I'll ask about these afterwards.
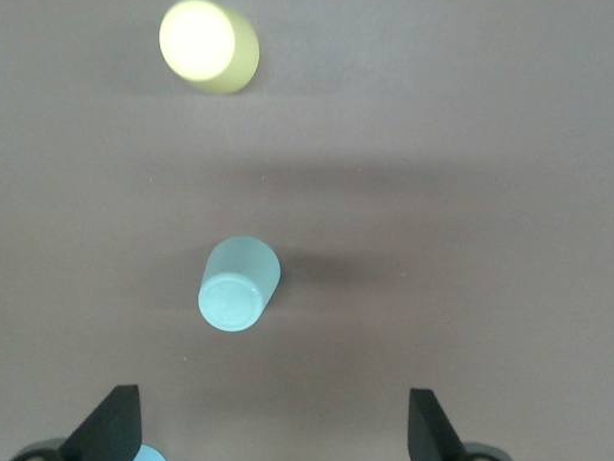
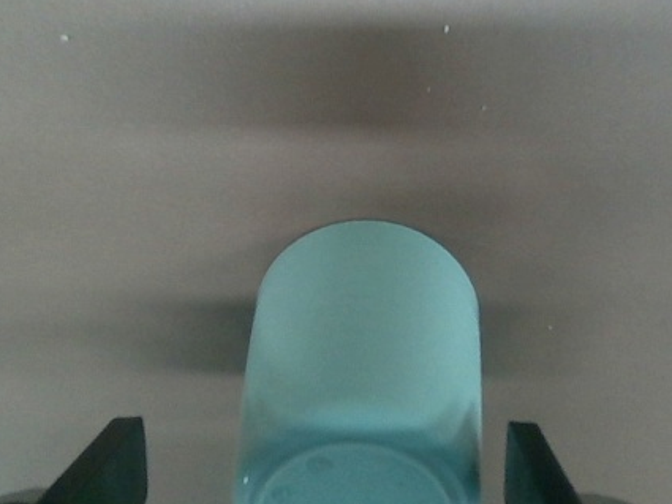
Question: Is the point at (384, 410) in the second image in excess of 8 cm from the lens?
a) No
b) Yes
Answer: b) Yes

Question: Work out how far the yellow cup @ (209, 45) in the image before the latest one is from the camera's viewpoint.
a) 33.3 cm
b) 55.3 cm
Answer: a) 33.3 cm

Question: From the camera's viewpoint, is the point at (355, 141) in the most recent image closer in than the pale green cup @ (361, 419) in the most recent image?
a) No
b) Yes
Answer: a) No

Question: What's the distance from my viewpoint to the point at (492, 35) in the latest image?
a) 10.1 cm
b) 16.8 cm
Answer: b) 16.8 cm

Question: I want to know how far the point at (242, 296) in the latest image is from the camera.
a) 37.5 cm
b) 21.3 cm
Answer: b) 21.3 cm

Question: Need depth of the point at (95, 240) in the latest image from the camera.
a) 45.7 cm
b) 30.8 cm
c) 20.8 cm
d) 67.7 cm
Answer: c) 20.8 cm

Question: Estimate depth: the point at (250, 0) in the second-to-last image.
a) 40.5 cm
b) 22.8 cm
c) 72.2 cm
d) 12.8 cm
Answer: a) 40.5 cm

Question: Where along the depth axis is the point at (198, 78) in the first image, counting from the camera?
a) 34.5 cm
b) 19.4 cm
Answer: a) 34.5 cm

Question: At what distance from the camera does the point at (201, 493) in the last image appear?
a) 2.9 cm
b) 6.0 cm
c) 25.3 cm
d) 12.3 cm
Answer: c) 25.3 cm

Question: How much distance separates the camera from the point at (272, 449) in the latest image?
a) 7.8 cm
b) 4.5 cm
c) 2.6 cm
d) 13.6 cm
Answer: d) 13.6 cm

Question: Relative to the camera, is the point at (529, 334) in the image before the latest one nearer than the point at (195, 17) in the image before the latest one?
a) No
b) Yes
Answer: a) No

